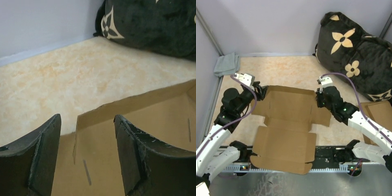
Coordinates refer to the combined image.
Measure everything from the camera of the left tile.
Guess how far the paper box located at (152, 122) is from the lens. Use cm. 33.3 cm
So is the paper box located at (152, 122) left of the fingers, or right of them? right
